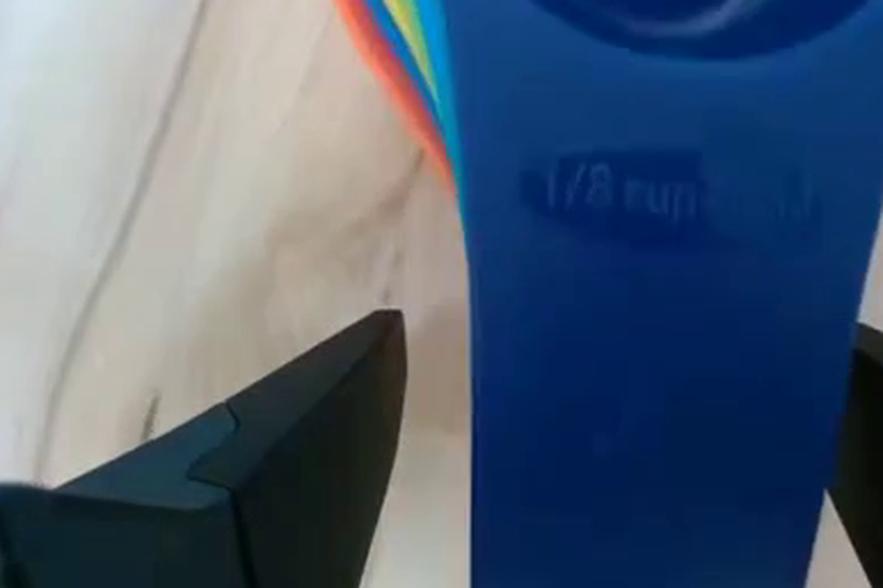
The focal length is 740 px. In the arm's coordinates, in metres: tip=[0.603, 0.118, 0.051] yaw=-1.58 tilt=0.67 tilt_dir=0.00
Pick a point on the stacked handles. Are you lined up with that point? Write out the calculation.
Stacked handles: at (646, 362)
Spot straight below the gripper: (594, 341)
Gap right in the picture ≈ 0.003 m
Gap up in the picture ≈ -0.007 m
Picture right, in the arm's axes = (cos(yaw), sin(yaw)) = (cos(-1.58), sin(-1.58)) = (-0.009, -1.000)
Picture up, in the arm's axes = (-sin(yaw), cos(yaw)) = (1.000, -0.009)
Move = gap right · picture right + gap up · picture up = 0.003 · (-0.009, -1.000) + (-0.007) · (1.000, -0.009) = (-0.007, -0.003) m
Goal = tip + move = (0.603, 0.118) + (-0.007, -0.003) = (0.596, 0.115) m
Distance to move = √((-0.007)² + (-0.003)²) = 0.008 m
Lined up (within 0.02 m)? 0.008 < 0.02, so yes
